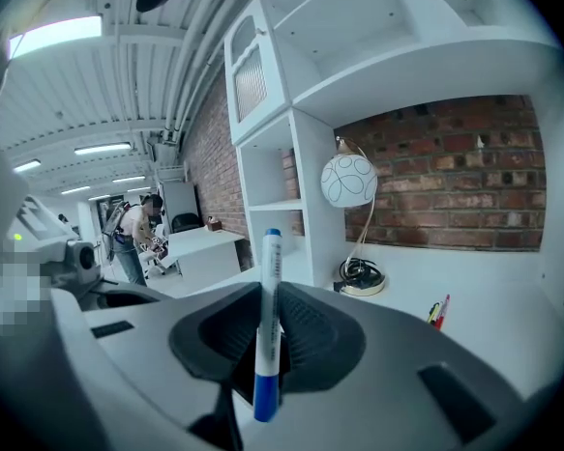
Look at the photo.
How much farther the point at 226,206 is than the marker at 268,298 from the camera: 1327 mm.
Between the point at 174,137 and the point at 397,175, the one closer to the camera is the point at 397,175.
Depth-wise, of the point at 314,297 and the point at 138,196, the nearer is the point at 314,297.
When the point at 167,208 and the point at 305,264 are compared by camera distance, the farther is the point at 167,208.
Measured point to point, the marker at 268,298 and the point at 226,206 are 1462 mm apart.
